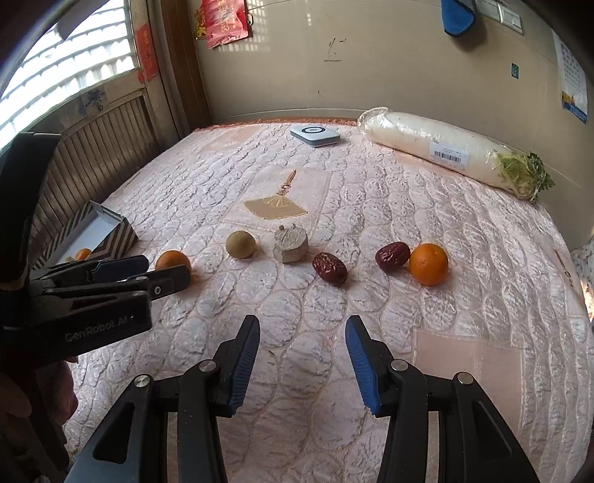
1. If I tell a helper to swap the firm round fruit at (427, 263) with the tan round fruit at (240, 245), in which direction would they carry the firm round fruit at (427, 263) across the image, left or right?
left
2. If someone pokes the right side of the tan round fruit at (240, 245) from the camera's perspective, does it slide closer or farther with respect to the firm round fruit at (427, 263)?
farther
